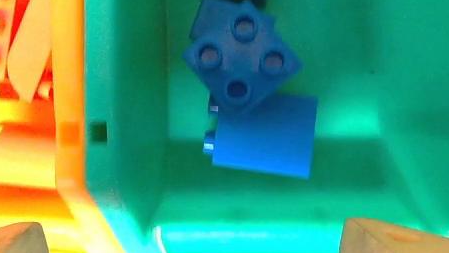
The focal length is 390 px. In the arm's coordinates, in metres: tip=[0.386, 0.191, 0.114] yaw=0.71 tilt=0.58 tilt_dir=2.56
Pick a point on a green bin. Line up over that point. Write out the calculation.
Green bin: at (431, 19)
Where the gripper would land: (224, 190)
Error right in the picture ≈ 0.073 m
Error up in the picture ≈ 0.061 m
Picture right, in the arm's axes = (cos(yaw), sin(yaw)) = (cos(0.71), sin(0.71)) = (0.758, 0.652)
Picture up, in the arm's axes = (-sin(yaw), cos(yaw)) = (-0.652, 0.758)
Move = error right × picture right + error up × picture up = 0.073 × (0.758, 0.652) + 0.061 × (-0.652, 0.758) = (0.016, 0.094) m
Goal = tip + move = (0.386, 0.191) + (0.016, 0.094) = (0.402, 0.285) m
Length of the move = √(0.016² + 0.094²) = 0.095 m
Lined up before moving (within 0.02 m)? 0.095 ≥ 0.02, so no
